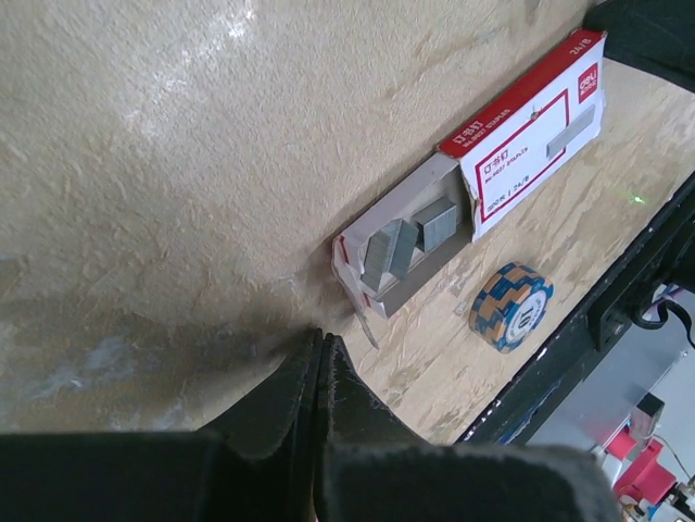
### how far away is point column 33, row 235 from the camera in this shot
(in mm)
about 85 mm

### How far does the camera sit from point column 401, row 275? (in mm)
about 151 mm

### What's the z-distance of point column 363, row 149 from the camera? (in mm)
about 123 mm

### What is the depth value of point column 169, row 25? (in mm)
about 81 mm

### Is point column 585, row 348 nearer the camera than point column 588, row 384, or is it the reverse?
point column 585, row 348

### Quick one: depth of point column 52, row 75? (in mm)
about 75 mm

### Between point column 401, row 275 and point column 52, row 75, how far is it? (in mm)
about 106 mm

